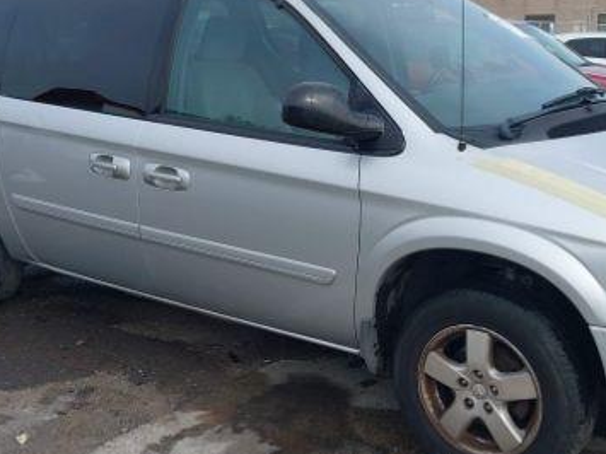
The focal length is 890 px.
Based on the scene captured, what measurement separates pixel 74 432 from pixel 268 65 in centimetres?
170

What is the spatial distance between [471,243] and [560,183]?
36cm

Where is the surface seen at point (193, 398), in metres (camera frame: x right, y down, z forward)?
(-0.48, 0.76, 4.00)

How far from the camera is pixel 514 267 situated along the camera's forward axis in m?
3.03

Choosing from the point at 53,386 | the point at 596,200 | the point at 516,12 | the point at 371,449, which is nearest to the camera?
the point at 596,200

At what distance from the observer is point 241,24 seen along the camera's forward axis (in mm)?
3815

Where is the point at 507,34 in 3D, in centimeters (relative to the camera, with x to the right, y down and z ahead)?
(100, -94, 425)

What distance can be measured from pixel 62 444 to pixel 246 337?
4.17ft

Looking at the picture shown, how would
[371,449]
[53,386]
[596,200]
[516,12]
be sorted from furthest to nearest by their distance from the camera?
[516,12] > [53,386] > [371,449] > [596,200]

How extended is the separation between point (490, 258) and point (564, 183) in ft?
1.21

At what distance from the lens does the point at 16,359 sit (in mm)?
4506

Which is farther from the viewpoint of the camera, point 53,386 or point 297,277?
point 53,386

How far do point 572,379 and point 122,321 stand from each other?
2818 millimetres

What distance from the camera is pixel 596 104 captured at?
3.76m

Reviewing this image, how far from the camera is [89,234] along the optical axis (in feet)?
14.0

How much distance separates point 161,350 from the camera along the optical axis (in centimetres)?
456

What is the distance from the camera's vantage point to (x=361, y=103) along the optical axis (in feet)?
10.9

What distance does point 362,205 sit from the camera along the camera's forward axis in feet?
10.7

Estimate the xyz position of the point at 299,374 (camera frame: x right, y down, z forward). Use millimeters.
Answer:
(-13, 697, 4223)

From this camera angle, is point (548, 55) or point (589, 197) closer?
point (589, 197)

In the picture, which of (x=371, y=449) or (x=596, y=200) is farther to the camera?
(x=371, y=449)

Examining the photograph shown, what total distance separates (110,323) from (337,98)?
239 centimetres

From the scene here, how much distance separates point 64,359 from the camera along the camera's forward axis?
14.7 ft
